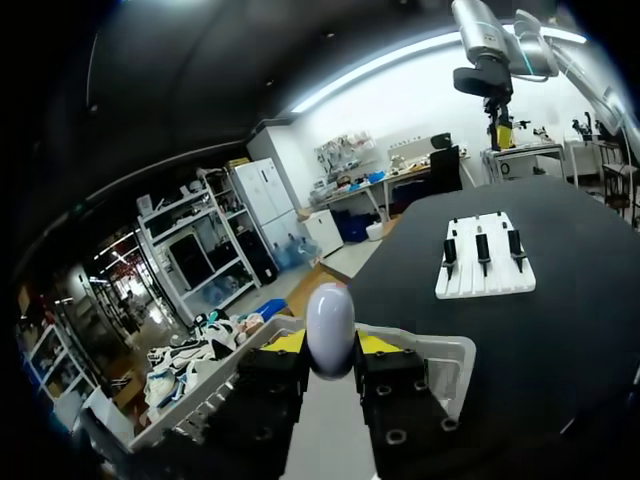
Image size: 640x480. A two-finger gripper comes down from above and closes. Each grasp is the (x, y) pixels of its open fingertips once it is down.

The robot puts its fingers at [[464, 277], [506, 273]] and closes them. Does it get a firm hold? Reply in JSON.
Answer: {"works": false, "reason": "misses"}

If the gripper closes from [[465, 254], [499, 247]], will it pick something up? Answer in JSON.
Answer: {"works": true}

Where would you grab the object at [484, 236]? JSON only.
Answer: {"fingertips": [[471, 259], [495, 256]]}

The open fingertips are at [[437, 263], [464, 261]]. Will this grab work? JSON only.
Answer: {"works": true}

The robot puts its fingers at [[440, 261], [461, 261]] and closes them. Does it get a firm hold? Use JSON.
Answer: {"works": true}

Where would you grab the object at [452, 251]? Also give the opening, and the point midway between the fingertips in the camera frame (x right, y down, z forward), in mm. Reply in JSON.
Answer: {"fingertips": [[438, 263], [462, 261]], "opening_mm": 43, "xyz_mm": [194, 18, 316]}

